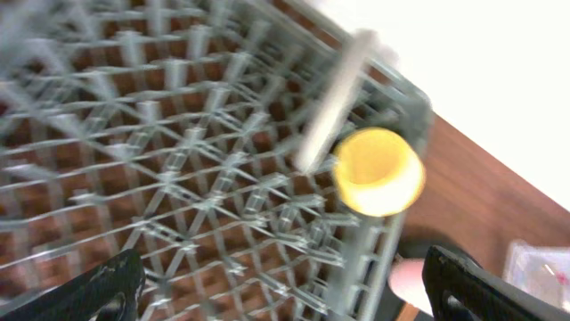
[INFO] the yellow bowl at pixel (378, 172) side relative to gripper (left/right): right
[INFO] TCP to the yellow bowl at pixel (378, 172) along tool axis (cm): 24.2
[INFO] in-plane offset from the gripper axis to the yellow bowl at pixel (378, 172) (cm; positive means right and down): [11.5, 9.7]
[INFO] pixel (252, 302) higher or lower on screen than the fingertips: lower
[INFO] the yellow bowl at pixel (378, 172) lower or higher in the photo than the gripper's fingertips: higher
